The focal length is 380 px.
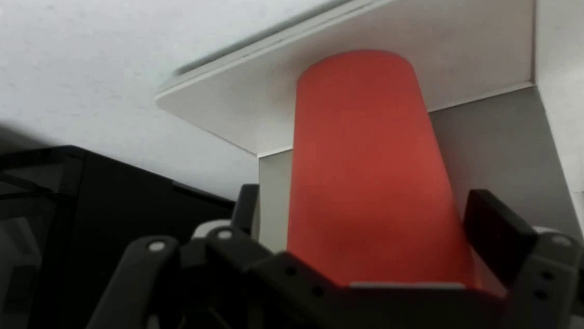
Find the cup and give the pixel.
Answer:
(364, 155)

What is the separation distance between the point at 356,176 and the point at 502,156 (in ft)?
0.336

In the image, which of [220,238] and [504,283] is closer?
[220,238]

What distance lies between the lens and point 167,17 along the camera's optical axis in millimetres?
175

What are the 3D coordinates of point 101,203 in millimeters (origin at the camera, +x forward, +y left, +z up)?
(313, 156, -32)

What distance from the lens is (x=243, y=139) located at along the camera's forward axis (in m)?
0.247

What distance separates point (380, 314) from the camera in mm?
76

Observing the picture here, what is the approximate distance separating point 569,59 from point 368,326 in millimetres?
218

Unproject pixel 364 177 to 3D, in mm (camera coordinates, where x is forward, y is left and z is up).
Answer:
(139, -27, -5)

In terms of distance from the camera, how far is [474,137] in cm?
20.6

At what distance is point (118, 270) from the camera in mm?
99

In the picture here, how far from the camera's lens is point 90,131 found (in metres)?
0.281

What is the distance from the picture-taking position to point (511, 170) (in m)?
0.193

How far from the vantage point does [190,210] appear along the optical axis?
398 millimetres

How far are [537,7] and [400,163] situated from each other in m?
0.083

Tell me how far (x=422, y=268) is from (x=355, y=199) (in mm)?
31

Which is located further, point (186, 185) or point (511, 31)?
point (186, 185)

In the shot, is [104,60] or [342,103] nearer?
[342,103]
